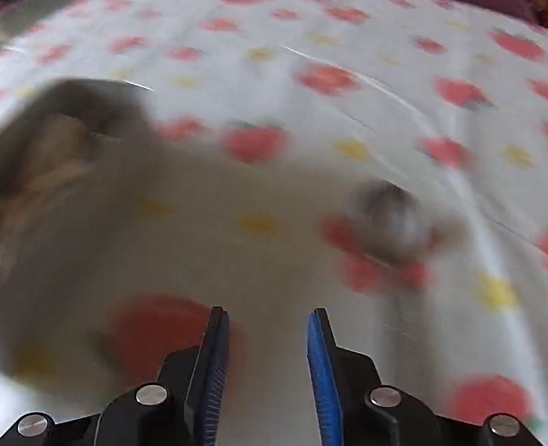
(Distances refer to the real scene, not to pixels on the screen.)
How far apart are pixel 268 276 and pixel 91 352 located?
0.354ft

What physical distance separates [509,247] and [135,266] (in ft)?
0.756

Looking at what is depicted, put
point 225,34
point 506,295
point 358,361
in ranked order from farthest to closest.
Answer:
point 225,34 > point 506,295 > point 358,361

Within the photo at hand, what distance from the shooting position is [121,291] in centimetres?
21.4

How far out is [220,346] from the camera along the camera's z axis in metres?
0.104

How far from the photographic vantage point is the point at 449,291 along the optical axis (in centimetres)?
20.2

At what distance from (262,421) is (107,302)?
0.111 metres

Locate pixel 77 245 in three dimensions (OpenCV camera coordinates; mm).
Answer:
(-117, 13, 214)

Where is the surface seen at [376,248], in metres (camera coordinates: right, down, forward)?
(0.057, 0.014, 0.214)

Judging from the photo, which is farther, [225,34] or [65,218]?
[225,34]

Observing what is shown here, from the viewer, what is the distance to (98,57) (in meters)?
0.420

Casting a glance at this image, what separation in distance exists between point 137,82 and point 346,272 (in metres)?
0.285

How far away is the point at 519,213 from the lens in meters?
0.232

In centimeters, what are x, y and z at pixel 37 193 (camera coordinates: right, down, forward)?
(-16.9, -2.2, 24.6)

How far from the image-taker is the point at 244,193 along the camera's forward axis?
0.256 m

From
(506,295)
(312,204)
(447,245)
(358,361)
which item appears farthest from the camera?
(312,204)

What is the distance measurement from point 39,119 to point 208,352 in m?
0.280

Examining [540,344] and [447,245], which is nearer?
[540,344]

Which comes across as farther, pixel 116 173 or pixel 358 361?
pixel 116 173

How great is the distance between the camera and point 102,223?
23.1 cm

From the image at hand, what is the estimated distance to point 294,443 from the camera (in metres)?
0.159

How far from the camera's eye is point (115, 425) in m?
0.066

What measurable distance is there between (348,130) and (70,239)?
21.0cm
